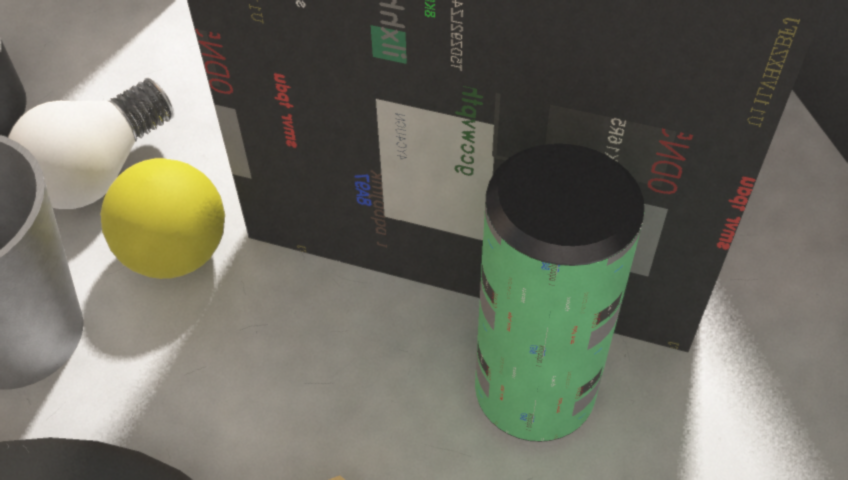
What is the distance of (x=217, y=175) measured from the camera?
19.72 inches

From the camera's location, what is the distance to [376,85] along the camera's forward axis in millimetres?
361

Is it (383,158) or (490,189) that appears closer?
(490,189)

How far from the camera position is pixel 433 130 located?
370mm

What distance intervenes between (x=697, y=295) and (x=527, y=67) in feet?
0.433

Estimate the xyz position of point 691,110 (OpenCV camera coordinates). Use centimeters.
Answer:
(9.1, -4.4, 32.1)

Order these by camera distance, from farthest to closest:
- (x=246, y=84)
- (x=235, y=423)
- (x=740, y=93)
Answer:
(x=235, y=423)
(x=246, y=84)
(x=740, y=93)

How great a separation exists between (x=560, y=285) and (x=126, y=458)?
191 millimetres

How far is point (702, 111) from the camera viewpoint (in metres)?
0.320

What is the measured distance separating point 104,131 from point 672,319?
0.285m

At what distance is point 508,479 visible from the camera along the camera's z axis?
39.3 centimetres

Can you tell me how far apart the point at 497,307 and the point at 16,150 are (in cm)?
20.8

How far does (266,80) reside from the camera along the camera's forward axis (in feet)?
1.243

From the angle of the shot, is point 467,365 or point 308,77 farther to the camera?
point 467,365

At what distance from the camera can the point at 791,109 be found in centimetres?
52.5

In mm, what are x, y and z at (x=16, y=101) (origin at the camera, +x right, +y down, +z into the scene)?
(-226, -77, 523)

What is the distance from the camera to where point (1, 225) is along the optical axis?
425 mm
